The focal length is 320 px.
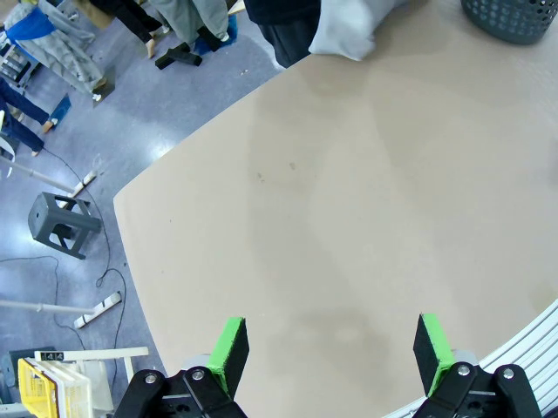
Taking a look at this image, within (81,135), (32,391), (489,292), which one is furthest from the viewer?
(81,135)

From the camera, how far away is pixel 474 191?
1.289 feet

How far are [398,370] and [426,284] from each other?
12.5cm

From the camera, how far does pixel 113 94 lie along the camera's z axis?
221.3cm

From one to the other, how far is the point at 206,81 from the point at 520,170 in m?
1.861

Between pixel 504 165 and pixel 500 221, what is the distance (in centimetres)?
8.7

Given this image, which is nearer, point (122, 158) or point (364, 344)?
point (364, 344)

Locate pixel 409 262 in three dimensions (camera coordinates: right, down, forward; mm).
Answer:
(180, 68, 404)

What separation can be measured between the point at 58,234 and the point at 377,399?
85.17 inches

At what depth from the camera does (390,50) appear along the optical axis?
49.4 centimetres

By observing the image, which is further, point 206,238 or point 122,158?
point 122,158

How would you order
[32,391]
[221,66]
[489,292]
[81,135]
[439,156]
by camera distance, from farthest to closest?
[81,135] → [221,66] → [32,391] → [439,156] → [489,292]

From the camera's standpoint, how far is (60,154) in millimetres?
2315

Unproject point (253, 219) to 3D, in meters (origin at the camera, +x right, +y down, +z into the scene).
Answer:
(-0.040, 0.011, 0.503)

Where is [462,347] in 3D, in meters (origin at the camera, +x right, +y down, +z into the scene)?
(0.249, 0.182, 0.348)

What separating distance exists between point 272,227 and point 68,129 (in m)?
2.797

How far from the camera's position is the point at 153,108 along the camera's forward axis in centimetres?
196.5

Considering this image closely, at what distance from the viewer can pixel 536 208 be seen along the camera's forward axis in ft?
1.151

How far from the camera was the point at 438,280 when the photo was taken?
0.384m

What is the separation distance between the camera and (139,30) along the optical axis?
1.916 meters

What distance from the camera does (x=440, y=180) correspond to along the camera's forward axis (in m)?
0.415

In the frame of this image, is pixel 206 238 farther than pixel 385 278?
Yes

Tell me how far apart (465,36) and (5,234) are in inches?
155.36
